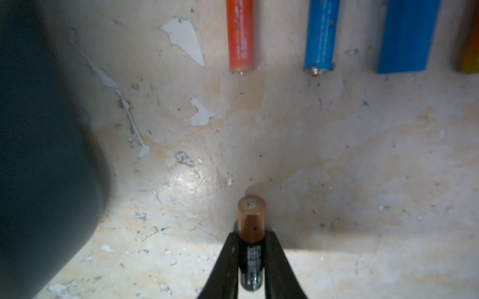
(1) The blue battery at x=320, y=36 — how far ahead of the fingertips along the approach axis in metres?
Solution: Close to 0.005m.
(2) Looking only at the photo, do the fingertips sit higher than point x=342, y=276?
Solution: Yes.
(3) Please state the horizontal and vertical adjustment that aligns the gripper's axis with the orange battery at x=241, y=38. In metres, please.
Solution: Jog 0.002m left and 0.093m up.
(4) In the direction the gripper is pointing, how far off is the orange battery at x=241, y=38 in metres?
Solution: 0.005m more.
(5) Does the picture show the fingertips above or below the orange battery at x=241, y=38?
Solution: The fingertips appear below the orange battery at x=241, y=38 in the picture.
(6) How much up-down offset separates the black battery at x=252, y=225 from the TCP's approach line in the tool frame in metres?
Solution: Just 0.022m up.
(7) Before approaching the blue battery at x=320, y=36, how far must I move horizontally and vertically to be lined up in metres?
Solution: Shift 0.026m right and 0.094m up.
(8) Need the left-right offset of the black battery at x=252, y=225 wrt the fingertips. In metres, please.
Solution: Close to 0.003m right.
